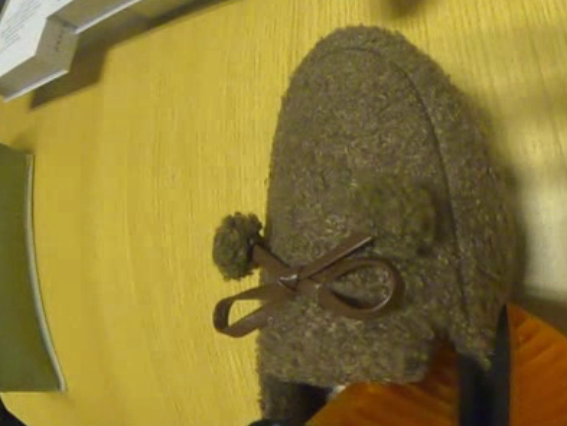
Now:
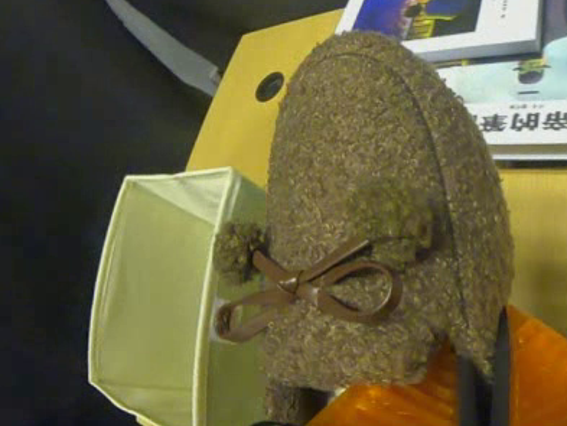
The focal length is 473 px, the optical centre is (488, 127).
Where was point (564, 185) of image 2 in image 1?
[187, 32]
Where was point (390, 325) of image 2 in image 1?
on the gripper
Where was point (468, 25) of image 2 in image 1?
out of view
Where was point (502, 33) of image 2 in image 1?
out of view
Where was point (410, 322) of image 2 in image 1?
on the gripper
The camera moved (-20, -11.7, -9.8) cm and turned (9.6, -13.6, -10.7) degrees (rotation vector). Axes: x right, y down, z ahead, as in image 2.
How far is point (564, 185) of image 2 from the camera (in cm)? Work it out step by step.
Same point in image 1: (187, 32)
Lens distortion: too large to triangulate
Depth ≈ 43.2 cm
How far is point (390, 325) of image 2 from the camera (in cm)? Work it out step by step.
Same point in image 1: it moves with the camera, so can't triangulate
Depth ≈ 10.4 cm
